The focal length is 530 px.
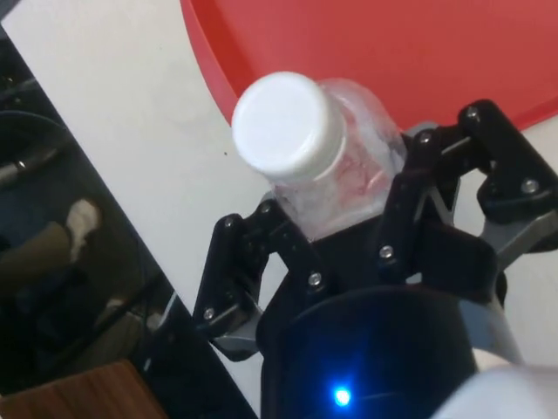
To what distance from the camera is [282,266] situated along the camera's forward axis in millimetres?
556

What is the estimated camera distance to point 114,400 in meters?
0.824

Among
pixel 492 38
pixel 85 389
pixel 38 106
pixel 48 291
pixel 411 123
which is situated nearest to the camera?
pixel 492 38

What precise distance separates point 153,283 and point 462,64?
115.3 centimetres

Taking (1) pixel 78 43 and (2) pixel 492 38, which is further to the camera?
(1) pixel 78 43

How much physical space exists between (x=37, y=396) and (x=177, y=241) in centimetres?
50.5

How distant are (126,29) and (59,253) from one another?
1267 mm

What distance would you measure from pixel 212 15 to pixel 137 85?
0.386 ft

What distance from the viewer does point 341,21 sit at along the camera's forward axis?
0.437 meters

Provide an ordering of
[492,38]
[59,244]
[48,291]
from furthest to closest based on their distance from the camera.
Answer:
[48,291]
[59,244]
[492,38]

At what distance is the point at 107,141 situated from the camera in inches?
22.74

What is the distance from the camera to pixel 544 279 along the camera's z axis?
0.459m

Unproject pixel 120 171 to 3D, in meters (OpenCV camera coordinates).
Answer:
(-0.177, -0.052, 0.588)

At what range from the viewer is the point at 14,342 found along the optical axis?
1899 mm

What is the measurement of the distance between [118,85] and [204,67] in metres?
0.124

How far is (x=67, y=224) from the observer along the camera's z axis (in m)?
1.707

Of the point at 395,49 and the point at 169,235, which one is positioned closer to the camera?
the point at 395,49

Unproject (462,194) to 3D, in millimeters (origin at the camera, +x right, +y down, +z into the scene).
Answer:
(155, -21, 454)

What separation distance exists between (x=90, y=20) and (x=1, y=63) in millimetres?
1078

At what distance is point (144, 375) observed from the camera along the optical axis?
2.599 feet

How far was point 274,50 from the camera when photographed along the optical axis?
466 mm

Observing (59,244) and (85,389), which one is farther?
(59,244)

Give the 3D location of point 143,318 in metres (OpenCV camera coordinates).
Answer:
(-0.356, 0.257, 1.382)
